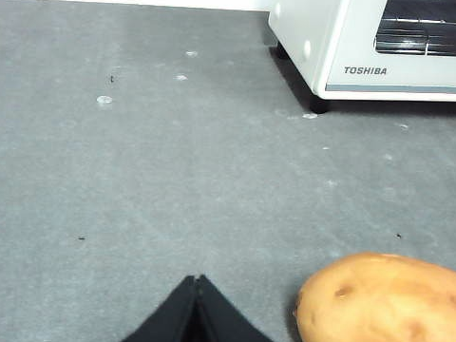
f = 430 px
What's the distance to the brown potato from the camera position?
0.188 m
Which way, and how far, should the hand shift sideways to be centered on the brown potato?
right: 0.077 m
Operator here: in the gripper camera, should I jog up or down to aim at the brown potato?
down
